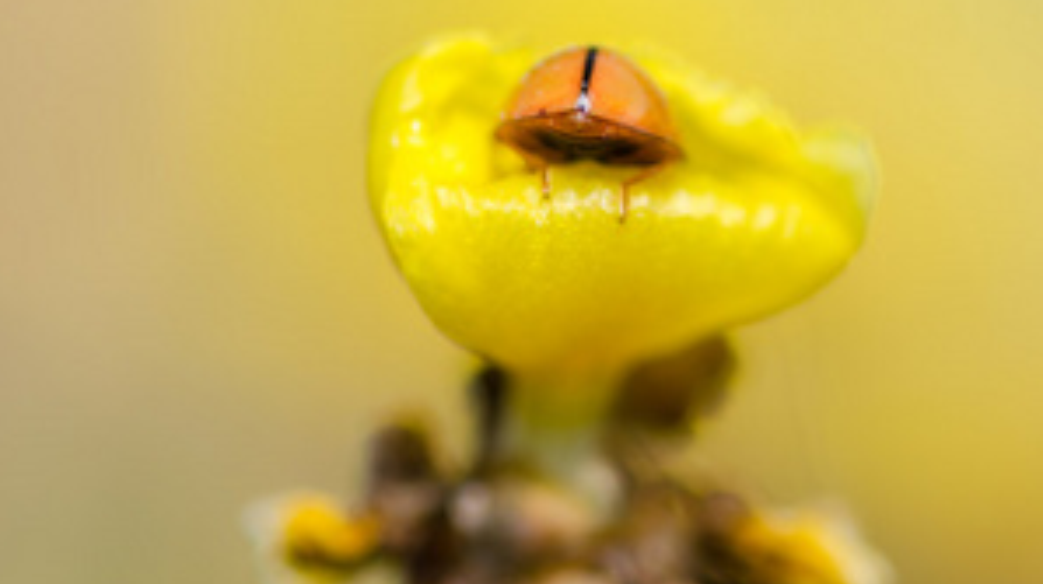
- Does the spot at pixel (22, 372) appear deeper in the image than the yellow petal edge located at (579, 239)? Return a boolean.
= True
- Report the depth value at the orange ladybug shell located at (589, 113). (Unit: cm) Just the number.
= 6.8
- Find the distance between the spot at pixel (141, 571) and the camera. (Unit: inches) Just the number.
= 4.1
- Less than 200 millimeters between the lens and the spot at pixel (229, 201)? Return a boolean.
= True
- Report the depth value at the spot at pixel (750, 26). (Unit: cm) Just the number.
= 10.3
